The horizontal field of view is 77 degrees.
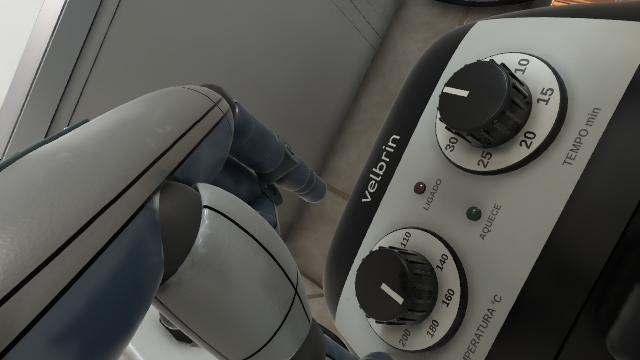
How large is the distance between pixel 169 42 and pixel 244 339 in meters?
0.32

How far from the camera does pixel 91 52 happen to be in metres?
0.30

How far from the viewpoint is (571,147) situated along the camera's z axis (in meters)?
0.18

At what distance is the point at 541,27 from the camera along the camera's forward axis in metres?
0.21

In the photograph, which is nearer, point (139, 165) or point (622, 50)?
point (139, 165)

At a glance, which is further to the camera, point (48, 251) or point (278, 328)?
point (278, 328)

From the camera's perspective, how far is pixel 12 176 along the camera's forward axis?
66mm

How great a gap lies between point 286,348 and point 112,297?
0.04 m

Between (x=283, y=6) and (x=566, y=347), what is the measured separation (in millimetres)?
385

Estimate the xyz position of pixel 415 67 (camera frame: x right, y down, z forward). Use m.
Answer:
(0.065, -0.076, 0.274)

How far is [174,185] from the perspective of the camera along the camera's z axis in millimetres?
84

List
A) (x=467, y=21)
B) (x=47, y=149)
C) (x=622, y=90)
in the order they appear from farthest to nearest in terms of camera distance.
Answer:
(x=467, y=21)
(x=622, y=90)
(x=47, y=149)

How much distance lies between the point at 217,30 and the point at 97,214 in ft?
1.14

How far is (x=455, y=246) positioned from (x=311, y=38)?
0.35 metres

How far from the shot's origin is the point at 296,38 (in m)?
0.46

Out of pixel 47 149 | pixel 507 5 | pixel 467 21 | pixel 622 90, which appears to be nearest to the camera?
pixel 47 149

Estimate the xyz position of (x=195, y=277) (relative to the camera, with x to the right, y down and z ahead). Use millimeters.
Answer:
(-24, 19, 79)

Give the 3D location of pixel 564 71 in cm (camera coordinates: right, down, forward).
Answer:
(11.4, -5.0, 18.7)

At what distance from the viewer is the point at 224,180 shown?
0.15m

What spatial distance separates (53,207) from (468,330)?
0.595 feet

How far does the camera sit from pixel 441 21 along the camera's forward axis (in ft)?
1.79

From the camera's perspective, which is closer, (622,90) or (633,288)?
(633,288)

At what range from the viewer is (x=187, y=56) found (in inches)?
14.25
